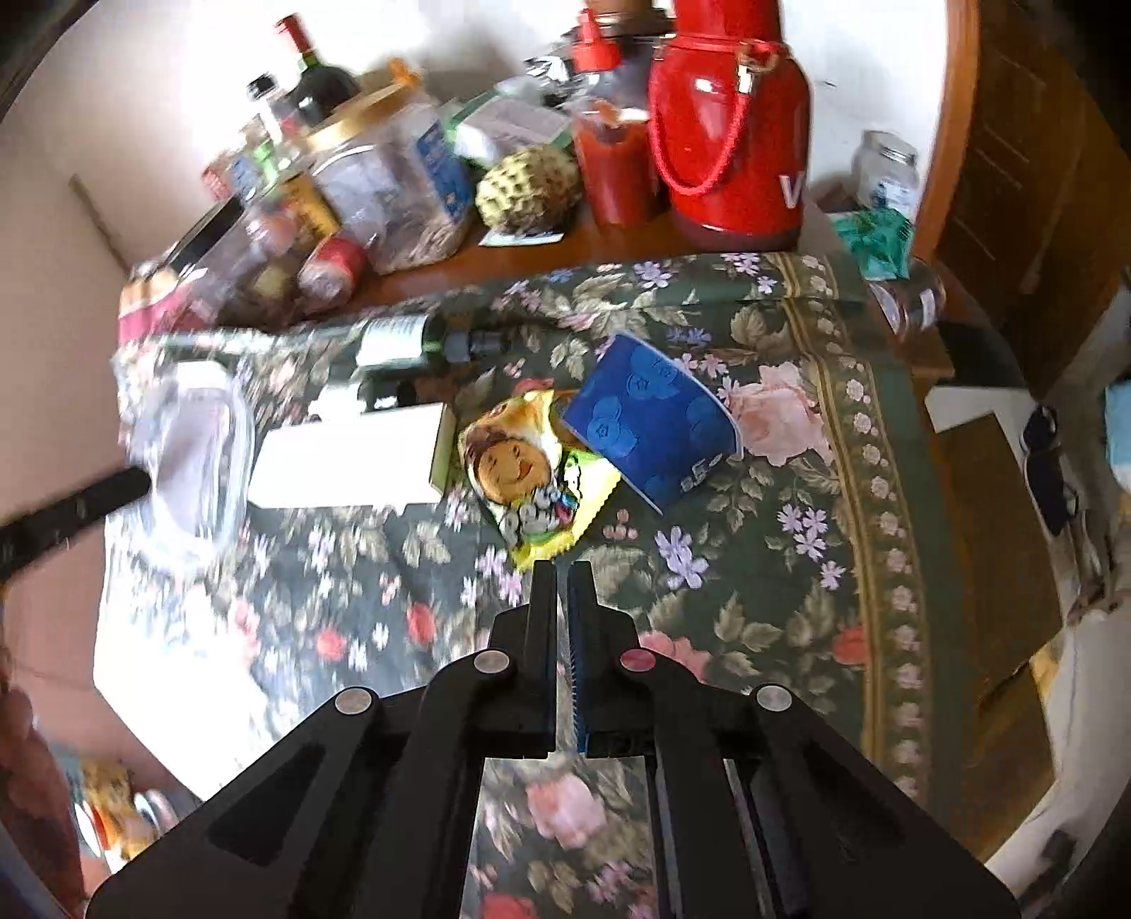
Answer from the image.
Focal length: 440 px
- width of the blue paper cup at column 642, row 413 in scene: 4.2 centimetres.
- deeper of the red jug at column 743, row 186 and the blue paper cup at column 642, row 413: The red jug.
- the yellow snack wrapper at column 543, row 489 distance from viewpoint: 19.2 centimetres.
